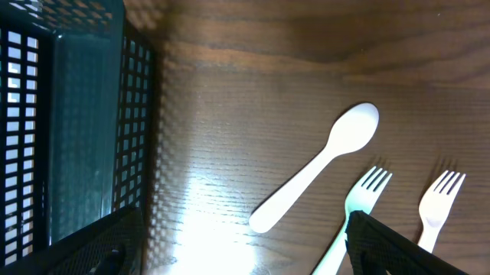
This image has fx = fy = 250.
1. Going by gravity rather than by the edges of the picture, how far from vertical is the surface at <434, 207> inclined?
85°
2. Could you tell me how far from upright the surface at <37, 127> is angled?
18°
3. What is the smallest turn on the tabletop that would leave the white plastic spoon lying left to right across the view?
47°
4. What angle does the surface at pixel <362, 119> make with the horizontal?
4°
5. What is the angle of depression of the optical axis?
83°
